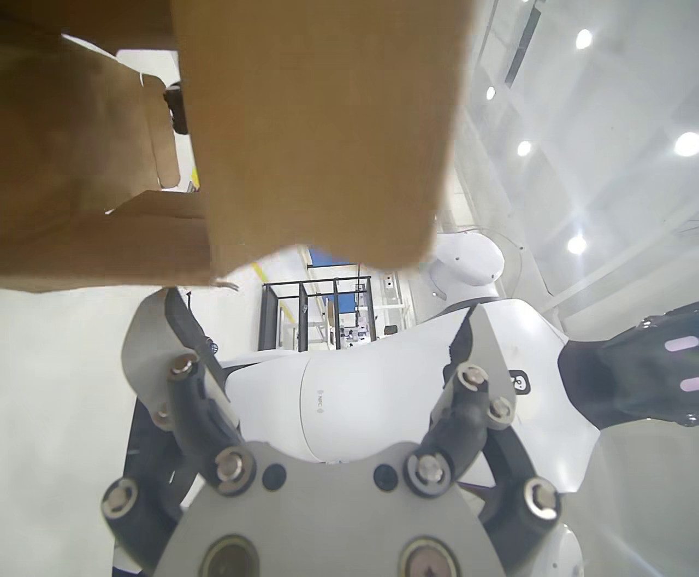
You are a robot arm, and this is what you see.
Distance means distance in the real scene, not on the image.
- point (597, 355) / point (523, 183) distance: 486 cm
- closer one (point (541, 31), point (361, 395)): point (361, 395)
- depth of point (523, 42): 345 cm
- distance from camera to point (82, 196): 11 cm
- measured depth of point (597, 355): 36 cm
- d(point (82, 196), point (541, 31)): 559 cm
